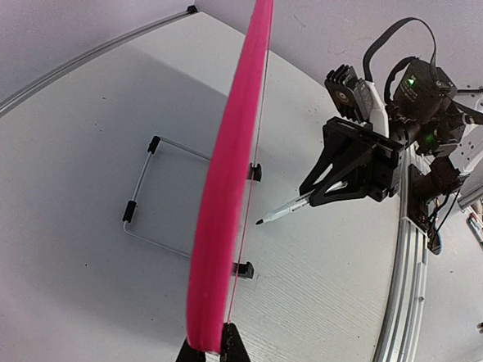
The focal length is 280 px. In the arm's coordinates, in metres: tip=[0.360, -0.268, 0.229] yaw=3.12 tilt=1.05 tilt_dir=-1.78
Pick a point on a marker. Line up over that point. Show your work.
Marker: pixel (301, 201)
Going straight down, the gripper lands at: (153, 344)
Gap right in the picture ≈ 0.118 m
Gap up in the picture ≈ 0.131 m
Picture right, in the arm's axes = (cos(yaw), sin(yaw)) = (cos(3.12), sin(3.12)) = (-1.000, 0.022)
Picture up, in the arm's axes = (-sin(yaw), cos(yaw)) = (-0.022, -1.000)
Move = gap right × picture right + gap up × picture up = 0.118 × (-1.000, 0.022) + 0.131 × (-0.022, -1.000) = (-0.121, -0.128) m
Target = tip + move = (0.360, -0.268) + (-0.121, -0.128) = (0.239, -0.396) m
Length of the move = √((-0.121)² + (-0.128)²) = 0.176 m
Lined up before moving (within 0.02 m)? 0.176 ≥ 0.02, so no
